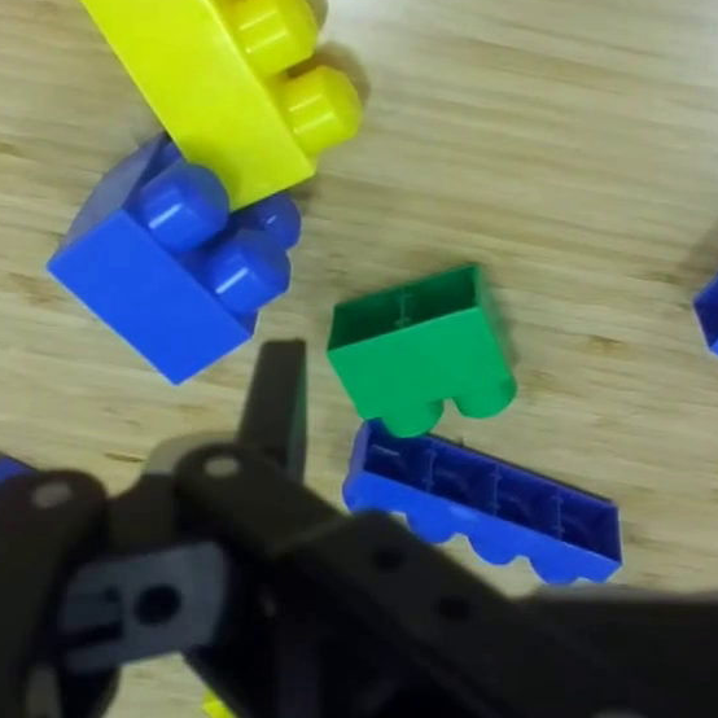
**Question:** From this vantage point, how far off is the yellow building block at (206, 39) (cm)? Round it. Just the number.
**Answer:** 30

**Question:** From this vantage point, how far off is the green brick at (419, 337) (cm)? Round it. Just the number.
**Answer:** 35

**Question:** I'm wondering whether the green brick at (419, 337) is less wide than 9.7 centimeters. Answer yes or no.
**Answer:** Yes.

